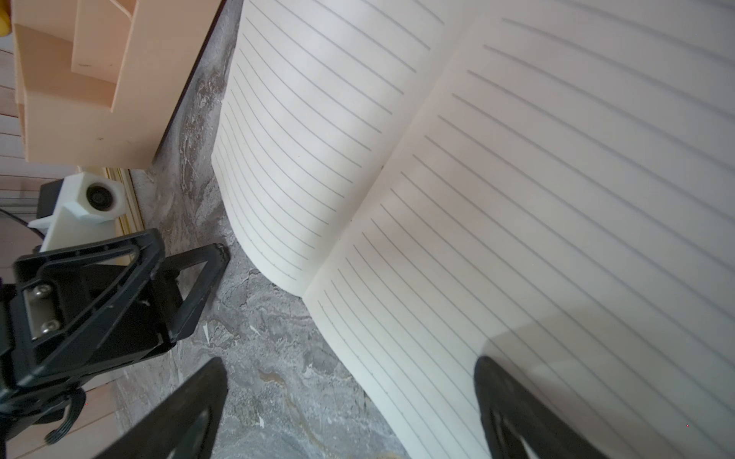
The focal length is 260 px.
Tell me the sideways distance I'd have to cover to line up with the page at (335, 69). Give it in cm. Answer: 0.9 to the left
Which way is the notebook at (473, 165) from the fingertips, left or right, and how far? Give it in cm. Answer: 4.4 to the right
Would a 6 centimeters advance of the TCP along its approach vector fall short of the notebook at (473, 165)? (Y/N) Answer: N
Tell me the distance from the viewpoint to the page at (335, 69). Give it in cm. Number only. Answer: 10.9
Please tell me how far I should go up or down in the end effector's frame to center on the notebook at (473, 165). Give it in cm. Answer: 6.4 up
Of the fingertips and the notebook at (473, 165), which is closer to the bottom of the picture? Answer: the fingertips
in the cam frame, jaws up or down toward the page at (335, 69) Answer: up
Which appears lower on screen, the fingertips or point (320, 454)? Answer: point (320, 454)
